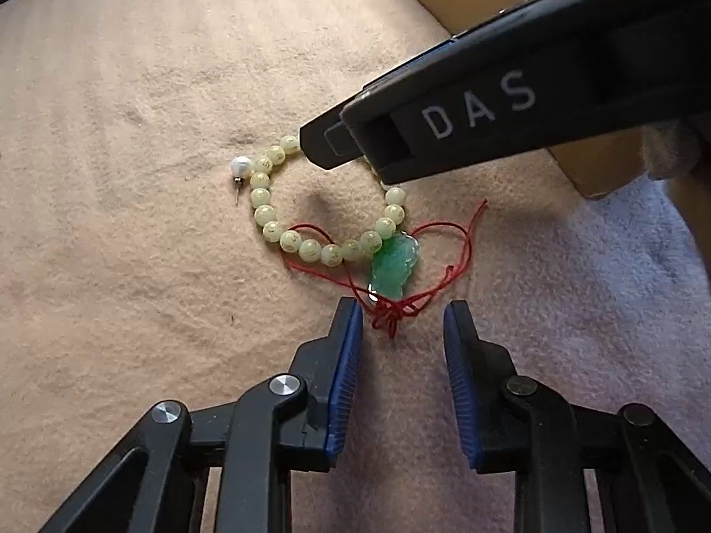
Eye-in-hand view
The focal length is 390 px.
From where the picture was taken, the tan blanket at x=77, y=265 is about 11 centimeters away.
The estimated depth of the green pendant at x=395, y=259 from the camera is 14 centimeters.
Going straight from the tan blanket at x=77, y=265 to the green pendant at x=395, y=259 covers 12 centimeters.
